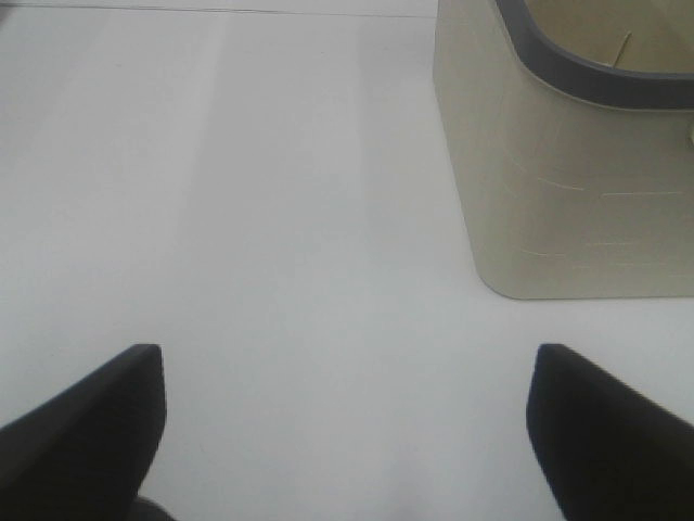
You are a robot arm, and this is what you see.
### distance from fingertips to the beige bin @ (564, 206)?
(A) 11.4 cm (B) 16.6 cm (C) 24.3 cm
(C) 24.3 cm

